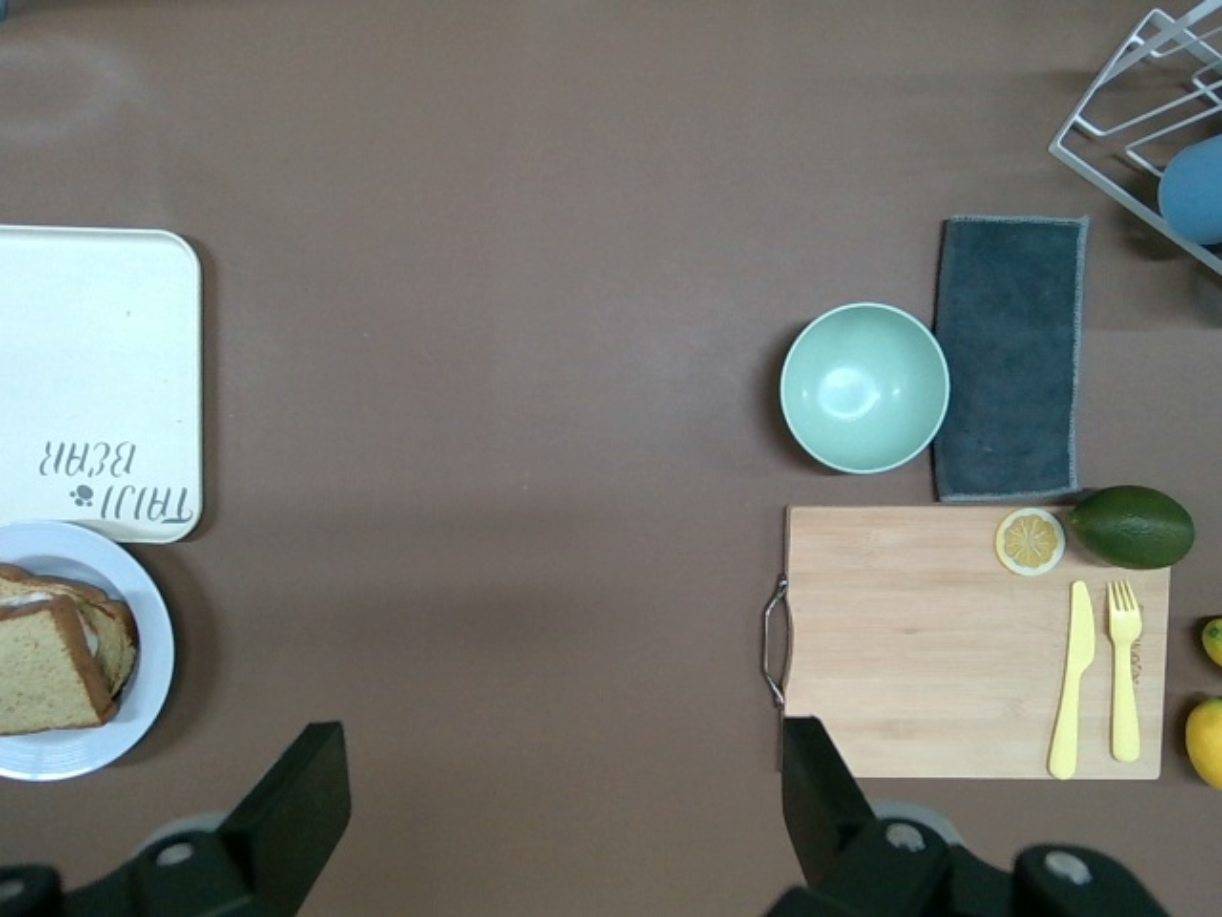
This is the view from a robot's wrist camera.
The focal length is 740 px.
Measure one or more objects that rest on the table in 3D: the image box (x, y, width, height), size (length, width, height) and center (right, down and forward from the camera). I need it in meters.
1. green bowl: [781, 302, 168, 172]; [0.130, 0.126, 0.040]; [0.204, -0.056, 0.604] m

